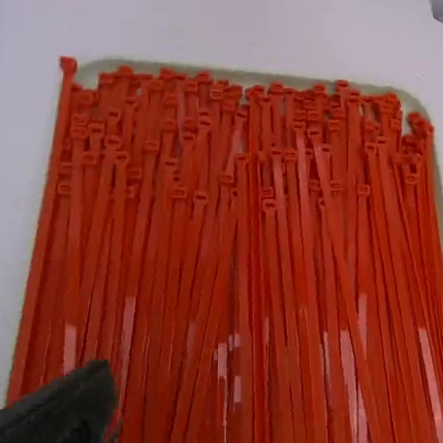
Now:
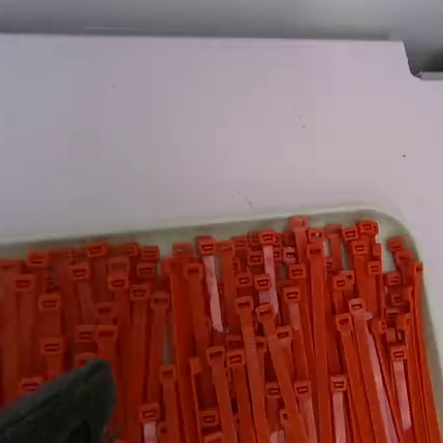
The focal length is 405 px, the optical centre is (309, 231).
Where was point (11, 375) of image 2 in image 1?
[141, 136]
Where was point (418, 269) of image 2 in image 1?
[430, 129]
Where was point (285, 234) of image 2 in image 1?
[332, 94]
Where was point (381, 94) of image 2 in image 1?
[409, 27]
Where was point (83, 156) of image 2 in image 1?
[197, 30]
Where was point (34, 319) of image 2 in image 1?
[158, 108]
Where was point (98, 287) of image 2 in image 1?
[200, 100]
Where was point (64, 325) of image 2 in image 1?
[176, 117]
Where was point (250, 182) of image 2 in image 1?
[309, 64]
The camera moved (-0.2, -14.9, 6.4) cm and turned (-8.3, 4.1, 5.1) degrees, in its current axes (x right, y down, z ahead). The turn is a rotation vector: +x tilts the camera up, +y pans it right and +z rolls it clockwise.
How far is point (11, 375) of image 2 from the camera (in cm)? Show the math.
In image 1: (141, 136)
Lens distortion: small
Without the rotation = (141, 136) rotated by (8.3, -4.1, -5.1) degrees = (86, 85)
Shift in y = 85 - 375 = -290 px
Pixels from centre = 85 - 231 = -146 px
Depth = (focal length * move down - pixels from centre * move ahead) / shift = (405 * (-14.9) - (-146) * 6.4) / (-290) = (-6034.5 - (-934.4)) / (-290) = -5100.1 / (-290) = 17.6 cm
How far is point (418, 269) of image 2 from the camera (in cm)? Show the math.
In image 1: (430, 129)
Lens distortion: small
Without the rotation = (430, 129) rotated by (8.3, -4.1, -5.1) degrees = (392, 57)
Shift in y = 57 - 269 = -212 px
Pixels from centre = 57 - 231 = -174 px
Depth = (focal length * move down - pixels from centre * move ahead) / shift = (405 * (-14.9) - (-174) * 6.4) / (-212) = (-6034.5 - (-1113.6)) / (-212) = -4920.9 / (-212) = 23.2 cm
